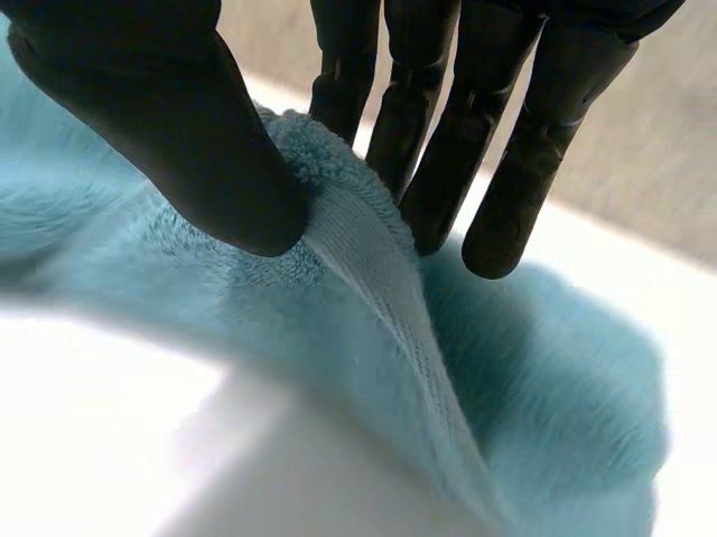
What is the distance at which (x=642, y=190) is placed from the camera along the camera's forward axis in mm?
524

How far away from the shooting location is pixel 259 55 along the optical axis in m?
0.715

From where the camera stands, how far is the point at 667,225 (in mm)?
523

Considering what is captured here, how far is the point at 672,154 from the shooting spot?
498mm

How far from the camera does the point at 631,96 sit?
1.637ft

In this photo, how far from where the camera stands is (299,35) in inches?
26.37

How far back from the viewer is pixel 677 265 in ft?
1.688

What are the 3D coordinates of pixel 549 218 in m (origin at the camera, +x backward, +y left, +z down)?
(-0.534, -0.236, -0.056)

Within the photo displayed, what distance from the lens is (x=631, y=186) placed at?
0.528 meters

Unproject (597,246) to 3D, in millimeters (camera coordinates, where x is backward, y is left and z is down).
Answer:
(-512, -284, -21)

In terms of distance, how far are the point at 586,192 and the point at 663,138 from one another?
0.098 meters

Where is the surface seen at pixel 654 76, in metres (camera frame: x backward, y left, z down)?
(-0.483, -0.332, -0.209)

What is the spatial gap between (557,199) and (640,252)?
0.115m

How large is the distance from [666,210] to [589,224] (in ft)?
0.272

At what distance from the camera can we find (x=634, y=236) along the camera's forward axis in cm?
54.1
